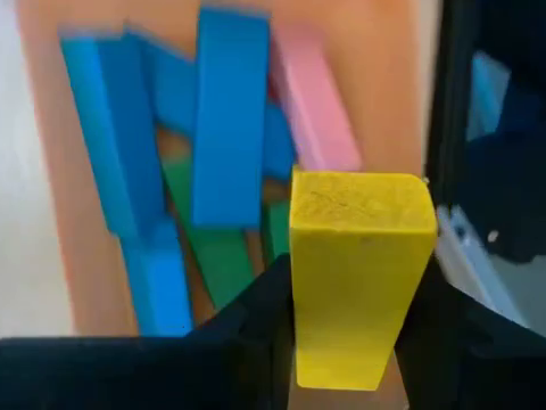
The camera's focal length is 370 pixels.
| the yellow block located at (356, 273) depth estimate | 2.8 inches |
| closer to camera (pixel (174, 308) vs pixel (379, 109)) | pixel (174, 308) |
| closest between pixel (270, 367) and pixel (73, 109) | pixel (270, 367) |
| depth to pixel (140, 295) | 5.6 inches |
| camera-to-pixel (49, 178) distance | 6.4 inches |
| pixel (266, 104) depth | 6.2 inches |
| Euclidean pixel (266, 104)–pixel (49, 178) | 3.8 inches |
